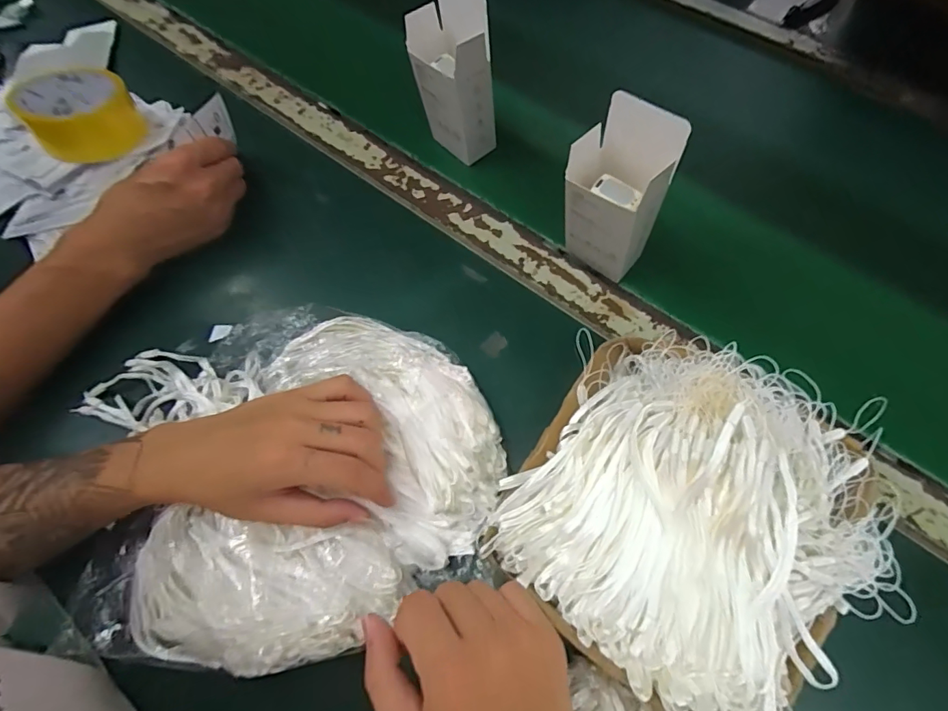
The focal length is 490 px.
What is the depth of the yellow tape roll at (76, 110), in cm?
48.7
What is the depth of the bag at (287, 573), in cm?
35.7
